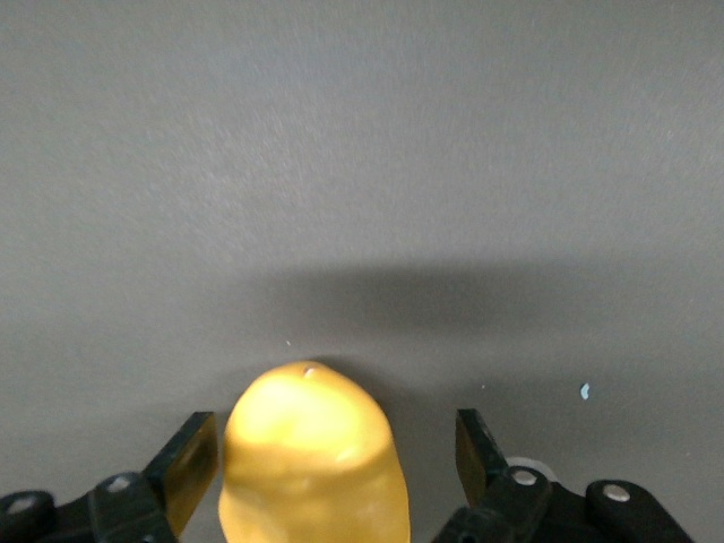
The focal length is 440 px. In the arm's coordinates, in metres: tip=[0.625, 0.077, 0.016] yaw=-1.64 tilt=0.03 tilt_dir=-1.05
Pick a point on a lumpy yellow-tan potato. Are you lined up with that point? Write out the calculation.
Lumpy yellow-tan potato: pixel (311, 458)
Where the gripper would land: (338, 442)
Gap right in the picture ≈ -0.007 m
Gap up in the picture ≈ 0.006 m (measured in the arm's xy plane; from this camera angle, the point appears below the landing spot)
Picture right, in the arm's axes = (cos(yaw), sin(yaw)) = (cos(-1.64), sin(-1.64)) = (-0.069, -0.998)
Picture up, in the arm's axes = (-sin(yaw), cos(yaw)) = (0.998, -0.069)
Move = gap right × picture right + gap up × picture up = -0.007 × (-0.069, -0.998) + 0.006 × (0.998, -0.069) = (0.006, 0.007) m
Target = tip + move = (0.625, 0.077) + (0.006, 0.007) = (0.631, 0.084) m
Length of the move = √(0.006² + 0.007²) = 0.009 m
Lined up (within 0.02 m)? 0.009 < 0.02, so yes
